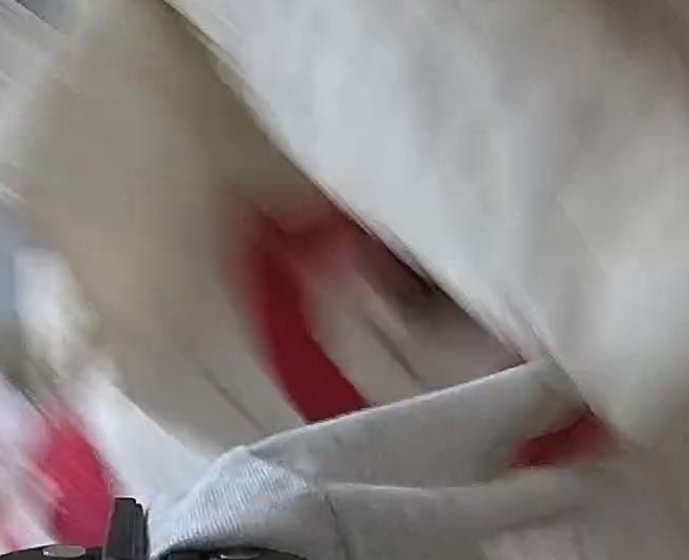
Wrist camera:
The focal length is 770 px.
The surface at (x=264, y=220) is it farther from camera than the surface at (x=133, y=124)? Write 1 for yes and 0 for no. 1
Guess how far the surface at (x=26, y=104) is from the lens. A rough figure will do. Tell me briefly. The camera depth at the surface at (x=26, y=104) is 307 mm.
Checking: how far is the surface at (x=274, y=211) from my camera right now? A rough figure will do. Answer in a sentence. The surface at (x=274, y=211) appears at a camera distance of 397 mm.
